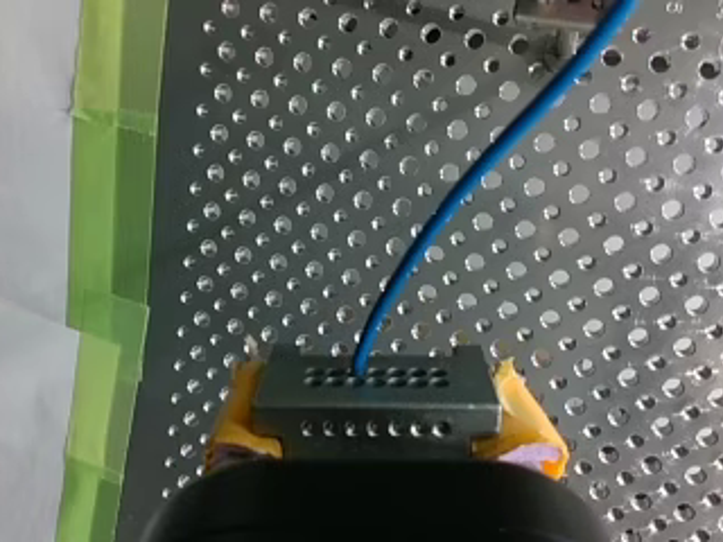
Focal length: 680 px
depth to pixel column 28, row 353 ... 40.9 centimetres.
depth to pixel column 35, row 389 ... 41.3 centimetres.
depth to pixel column 233, row 175 ... 35.3 centimetres.
depth to pixel column 663, row 319 ... 31.5 centimetres.
depth to pixel column 297, row 37 ... 33.2 centimetres.
depth to pixel column 514, row 276 ... 32.6 centimetres.
Euclidean pixel column 514, row 276–pixel column 297, row 37 ... 15.5 centimetres.
